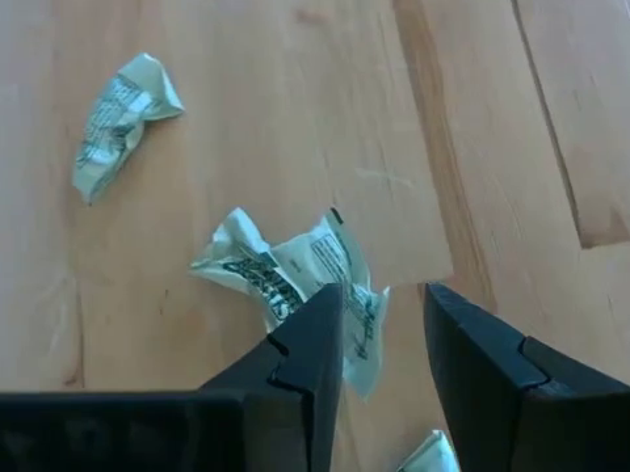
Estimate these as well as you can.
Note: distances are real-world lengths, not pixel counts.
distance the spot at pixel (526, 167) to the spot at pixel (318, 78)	0.082 metres
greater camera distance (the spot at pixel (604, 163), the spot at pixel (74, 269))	The spot at pixel (74, 269)
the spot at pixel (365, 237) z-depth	0.147 metres
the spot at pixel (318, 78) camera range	0.158 metres
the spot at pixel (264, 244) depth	0.147 metres
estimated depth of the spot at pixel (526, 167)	0.142 metres
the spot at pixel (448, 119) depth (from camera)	0.148 metres
